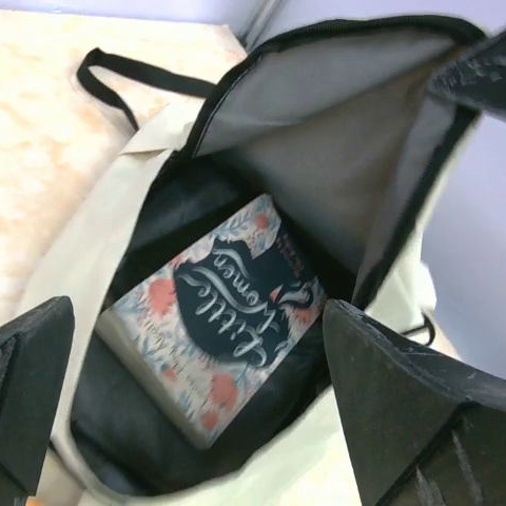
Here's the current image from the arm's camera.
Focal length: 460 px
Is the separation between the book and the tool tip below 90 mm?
No.
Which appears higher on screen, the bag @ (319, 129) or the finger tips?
The bag @ (319, 129).
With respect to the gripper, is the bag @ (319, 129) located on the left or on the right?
Right.
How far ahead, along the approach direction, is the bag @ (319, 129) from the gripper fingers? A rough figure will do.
202 mm.
